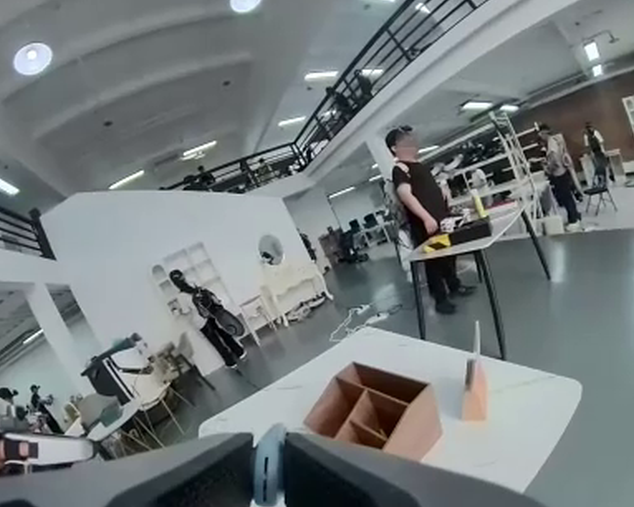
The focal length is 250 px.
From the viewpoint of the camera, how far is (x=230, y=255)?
3969 millimetres

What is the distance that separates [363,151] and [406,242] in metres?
3.47

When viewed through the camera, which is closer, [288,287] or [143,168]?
[288,287]

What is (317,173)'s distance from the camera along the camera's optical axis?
19.725 feet

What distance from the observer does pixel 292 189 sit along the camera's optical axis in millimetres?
5858

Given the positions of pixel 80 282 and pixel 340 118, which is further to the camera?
pixel 340 118

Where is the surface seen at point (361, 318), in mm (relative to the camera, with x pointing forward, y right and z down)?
(2948, 552, 768)

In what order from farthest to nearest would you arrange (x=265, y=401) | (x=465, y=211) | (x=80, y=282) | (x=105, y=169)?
(x=105, y=169) > (x=80, y=282) > (x=465, y=211) > (x=265, y=401)

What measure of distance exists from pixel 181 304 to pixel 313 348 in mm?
2250

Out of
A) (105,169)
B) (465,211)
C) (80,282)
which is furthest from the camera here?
(105,169)

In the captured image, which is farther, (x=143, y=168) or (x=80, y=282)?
(x=143, y=168)

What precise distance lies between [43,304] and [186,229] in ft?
7.88

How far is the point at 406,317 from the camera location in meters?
2.52

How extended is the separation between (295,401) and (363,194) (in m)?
6.21

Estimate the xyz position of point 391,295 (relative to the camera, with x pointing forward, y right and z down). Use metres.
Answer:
(3.295, 0.999, 0.533)

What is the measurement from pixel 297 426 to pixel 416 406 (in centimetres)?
32.8

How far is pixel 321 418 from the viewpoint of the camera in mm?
431

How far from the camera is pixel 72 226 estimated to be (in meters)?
2.97

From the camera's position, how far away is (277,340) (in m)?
3.45

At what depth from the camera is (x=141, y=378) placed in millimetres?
2158

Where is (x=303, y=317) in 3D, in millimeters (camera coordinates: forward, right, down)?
(4032, -206, 1044)

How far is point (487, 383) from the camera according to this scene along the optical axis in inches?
16.19

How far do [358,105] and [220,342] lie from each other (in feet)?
15.84
